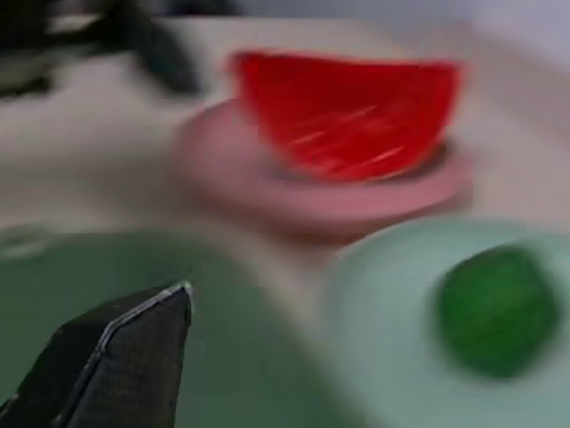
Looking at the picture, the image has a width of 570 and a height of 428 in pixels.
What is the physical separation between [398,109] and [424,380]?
0.759ft

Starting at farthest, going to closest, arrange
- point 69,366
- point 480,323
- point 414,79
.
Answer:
point 414,79, point 480,323, point 69,366

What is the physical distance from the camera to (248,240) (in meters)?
0.383

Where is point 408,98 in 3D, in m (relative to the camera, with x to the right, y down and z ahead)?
(0.087, -0.081, 0.465)

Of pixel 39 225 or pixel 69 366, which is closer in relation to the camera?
pixel 69 366

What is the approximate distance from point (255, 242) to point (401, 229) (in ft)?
0.288

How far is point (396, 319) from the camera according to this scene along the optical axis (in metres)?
0.322

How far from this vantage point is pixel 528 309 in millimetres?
302

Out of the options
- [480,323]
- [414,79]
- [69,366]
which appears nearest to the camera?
[69,366]

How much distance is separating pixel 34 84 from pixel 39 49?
0.072 ft

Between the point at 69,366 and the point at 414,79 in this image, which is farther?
the point at 414,79

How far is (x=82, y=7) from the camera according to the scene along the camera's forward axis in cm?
27.3

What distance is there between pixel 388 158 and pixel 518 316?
192 millimetres

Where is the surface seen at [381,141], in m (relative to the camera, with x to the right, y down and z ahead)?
(0.068, -0.050, 0.465)

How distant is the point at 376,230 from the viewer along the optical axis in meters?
0.406

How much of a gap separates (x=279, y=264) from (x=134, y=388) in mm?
286

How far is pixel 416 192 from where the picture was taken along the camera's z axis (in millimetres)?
454

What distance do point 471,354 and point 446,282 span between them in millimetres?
40

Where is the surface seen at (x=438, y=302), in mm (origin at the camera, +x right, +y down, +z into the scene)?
(77, 45, 324)

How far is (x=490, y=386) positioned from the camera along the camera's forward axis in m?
0.284

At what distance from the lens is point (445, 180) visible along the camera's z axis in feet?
1.548

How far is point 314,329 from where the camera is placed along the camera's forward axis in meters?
0.313
